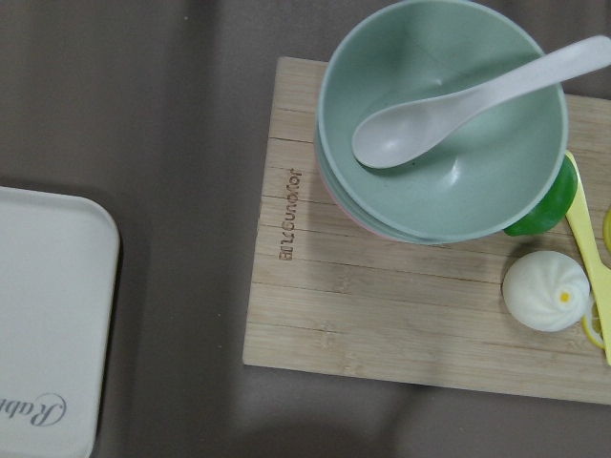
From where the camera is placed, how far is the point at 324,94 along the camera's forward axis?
0.23m

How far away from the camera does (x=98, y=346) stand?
35.0 centimetres

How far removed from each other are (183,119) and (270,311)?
0.17 meters

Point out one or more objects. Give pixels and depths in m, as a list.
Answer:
- wooden board (382, 287): 0.340 m
- green bowl (470, 153): 0.276 m

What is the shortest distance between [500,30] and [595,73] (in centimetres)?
17.2

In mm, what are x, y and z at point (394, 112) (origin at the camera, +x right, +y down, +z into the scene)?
(53, -70, 266)

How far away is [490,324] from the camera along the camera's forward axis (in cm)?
34.3

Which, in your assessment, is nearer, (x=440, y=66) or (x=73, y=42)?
(x=440, y=66)

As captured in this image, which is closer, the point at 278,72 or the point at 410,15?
the point at 410,15

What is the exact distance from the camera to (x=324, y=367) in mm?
341

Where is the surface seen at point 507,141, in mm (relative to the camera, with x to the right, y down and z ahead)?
(120, -51, 264)

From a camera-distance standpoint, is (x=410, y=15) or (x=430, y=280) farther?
(x=430, y=280)

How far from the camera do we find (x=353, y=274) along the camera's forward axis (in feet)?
1.11

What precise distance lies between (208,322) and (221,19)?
24.1 centimetres

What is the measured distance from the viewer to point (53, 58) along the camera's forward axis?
1.140 feet

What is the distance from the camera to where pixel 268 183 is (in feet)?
1.11

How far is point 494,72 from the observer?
258 mm

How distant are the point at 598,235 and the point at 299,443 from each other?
286mm
